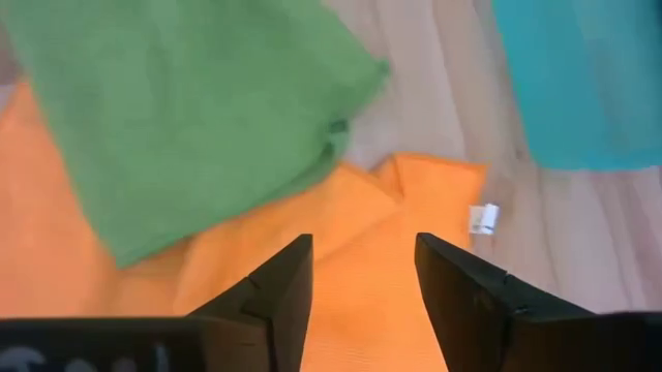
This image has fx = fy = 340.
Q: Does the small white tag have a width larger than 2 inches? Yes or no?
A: no
